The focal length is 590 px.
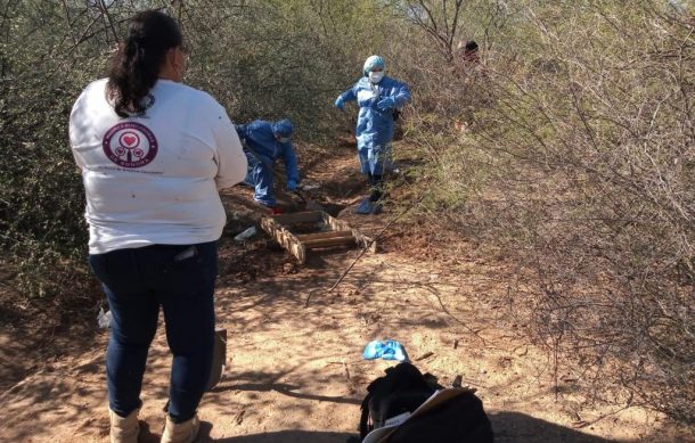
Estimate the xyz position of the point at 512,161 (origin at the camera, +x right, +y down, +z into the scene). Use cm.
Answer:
(98, -36, 352)

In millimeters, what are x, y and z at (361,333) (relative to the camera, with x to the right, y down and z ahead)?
(81, 637, 3365)

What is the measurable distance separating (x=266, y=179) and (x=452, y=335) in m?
3.10

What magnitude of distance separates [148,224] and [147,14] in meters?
0.66

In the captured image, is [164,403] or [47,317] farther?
[47,317]

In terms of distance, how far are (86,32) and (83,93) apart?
344 centimetres

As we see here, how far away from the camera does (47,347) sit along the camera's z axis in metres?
3.38

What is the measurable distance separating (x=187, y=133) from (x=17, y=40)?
11.4 feet

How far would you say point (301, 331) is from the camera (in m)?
3.41

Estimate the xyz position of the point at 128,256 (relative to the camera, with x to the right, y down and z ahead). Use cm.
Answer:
(-69, 11, 187)

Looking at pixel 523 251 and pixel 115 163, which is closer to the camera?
pixel 115 163

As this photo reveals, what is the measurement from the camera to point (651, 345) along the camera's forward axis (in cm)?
229

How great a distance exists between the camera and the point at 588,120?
295 cm

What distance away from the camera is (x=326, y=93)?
7.88 metres

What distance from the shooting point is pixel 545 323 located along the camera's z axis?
8.68ft

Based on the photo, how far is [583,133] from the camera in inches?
111

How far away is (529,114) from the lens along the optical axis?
11.8 feet

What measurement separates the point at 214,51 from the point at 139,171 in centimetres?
457

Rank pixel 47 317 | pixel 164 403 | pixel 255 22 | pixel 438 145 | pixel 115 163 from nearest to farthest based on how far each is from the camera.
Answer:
pixel 115 163, pixel 164 403, pixel 47 317, pixel 438 145, pixel 255 22

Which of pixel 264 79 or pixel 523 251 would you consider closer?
pixel 523 251

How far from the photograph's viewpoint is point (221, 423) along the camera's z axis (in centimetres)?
259

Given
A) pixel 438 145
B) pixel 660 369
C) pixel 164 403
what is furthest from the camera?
pixel 438 145

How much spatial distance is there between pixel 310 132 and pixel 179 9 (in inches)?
100
